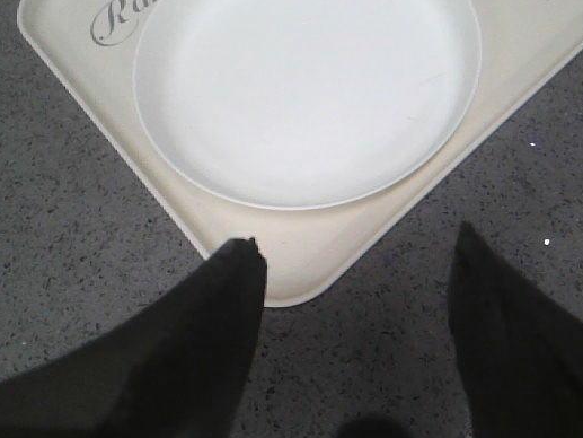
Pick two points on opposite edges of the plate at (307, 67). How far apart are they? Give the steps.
Real size ≈ 18.2 cm
Edge pixels: (135, 89), (480, 40)
Size in the image = √((480 − 135)² + (89 − 40)²) = 348 px
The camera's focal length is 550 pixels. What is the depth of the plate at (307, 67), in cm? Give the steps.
Distance from the camera = focal length × real size ÷ size in the image = 550 × 18.2 ÷ 348 = 28.8 cm
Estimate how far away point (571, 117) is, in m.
0.285
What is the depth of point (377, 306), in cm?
25.1
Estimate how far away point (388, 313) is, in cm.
24.9
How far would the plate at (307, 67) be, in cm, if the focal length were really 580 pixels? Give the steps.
Distance from the camera = focal length × real size ÷ size in the image = 580 × 18.2 ÷ 348 = 30.3 cm
